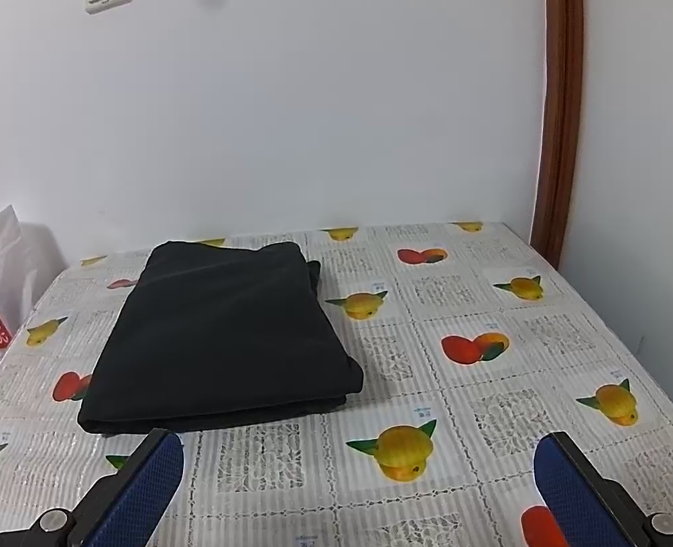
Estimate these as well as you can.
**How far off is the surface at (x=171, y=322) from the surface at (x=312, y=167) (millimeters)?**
~391 mm.

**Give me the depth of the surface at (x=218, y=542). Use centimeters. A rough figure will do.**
~27 cm.

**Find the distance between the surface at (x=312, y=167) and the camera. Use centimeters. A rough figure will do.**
~72 cm.

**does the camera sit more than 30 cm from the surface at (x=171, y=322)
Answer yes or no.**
Yes.

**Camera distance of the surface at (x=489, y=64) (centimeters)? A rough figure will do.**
~64 cm.

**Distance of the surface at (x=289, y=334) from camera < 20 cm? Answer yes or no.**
No.

